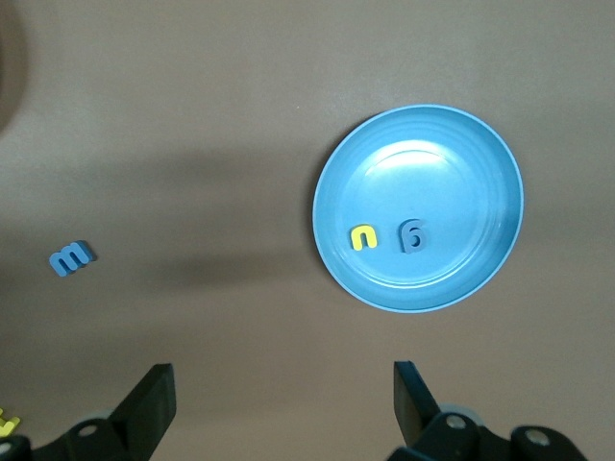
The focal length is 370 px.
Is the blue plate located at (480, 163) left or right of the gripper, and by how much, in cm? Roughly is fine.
right by 17 centimetres
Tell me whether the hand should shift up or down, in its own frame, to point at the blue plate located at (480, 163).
up
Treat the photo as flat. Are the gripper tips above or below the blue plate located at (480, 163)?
below
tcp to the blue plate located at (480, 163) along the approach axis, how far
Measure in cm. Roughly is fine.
20 centimetres
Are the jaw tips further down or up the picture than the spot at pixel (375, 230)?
down
